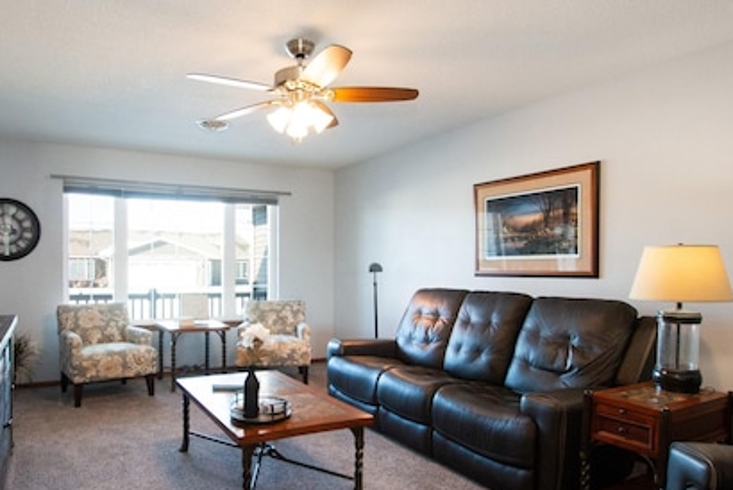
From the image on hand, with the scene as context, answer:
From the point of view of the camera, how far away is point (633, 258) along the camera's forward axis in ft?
11.2

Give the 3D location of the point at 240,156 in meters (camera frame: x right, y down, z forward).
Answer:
(-1.39, -0.95, 5.34)

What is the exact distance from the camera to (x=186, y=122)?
4016mm

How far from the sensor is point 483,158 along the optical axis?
14.2 feet

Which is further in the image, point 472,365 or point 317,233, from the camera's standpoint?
point 317,233

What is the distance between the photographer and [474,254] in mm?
4350

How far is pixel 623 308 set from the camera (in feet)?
10.1

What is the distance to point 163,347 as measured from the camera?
5078 millimetres

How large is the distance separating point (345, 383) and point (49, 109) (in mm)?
3075

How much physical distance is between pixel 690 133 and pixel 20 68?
388 centimetres

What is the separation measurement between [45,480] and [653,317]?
11.5ft

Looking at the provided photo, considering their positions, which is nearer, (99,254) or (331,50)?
(331,50)

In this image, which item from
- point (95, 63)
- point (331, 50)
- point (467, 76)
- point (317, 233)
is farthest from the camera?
point (317, 233)

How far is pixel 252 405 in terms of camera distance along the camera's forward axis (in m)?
2.31

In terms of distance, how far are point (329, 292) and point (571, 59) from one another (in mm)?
3877

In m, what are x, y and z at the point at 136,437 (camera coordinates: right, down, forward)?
(-1.61, 1.34, 3.20)

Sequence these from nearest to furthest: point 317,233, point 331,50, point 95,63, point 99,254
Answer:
point 331,50 → point 95,63 → point 99,254 → point 317,233

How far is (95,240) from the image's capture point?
4859 millimetres

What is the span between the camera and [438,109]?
4.00 m

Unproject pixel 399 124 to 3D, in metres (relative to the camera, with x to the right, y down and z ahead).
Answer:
(0.24, -0.99, 4.34)

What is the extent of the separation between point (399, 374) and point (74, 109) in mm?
3092

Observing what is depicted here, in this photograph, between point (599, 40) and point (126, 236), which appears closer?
point (599, 40)

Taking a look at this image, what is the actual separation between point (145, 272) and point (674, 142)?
4.64 meters
